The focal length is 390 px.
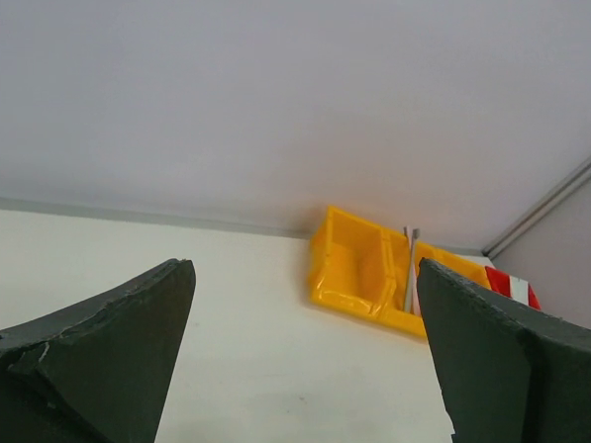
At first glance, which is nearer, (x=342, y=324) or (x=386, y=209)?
(x=342, y=324)

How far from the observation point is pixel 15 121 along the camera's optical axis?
19.01 inches

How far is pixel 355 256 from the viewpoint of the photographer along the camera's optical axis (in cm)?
75.3

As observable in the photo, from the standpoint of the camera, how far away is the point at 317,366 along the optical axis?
567 mm

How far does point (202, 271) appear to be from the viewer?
1.968 ft

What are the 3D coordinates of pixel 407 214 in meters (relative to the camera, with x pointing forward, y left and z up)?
(0.815, -0.236, 0.016)

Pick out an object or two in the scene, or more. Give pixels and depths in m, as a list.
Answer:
- yellow bin (361, 272): 0.719 m
- pale toothbrush (411, 263): 0.718 m

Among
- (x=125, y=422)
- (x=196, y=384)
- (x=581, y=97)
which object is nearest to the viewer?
(x=125, y=422)

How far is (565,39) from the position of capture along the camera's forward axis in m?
0.576

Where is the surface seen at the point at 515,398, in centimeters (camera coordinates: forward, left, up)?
(7.8, -4.5, -3.6)

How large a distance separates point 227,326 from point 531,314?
0.505 metres

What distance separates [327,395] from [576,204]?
2.351 feet

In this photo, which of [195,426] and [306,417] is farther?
[306,417]

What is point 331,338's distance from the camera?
611 millimetres

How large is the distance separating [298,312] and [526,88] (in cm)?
52.7

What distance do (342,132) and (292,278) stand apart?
25.5 cm

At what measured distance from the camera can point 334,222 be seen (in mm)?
717

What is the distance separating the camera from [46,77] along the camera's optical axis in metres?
0.452
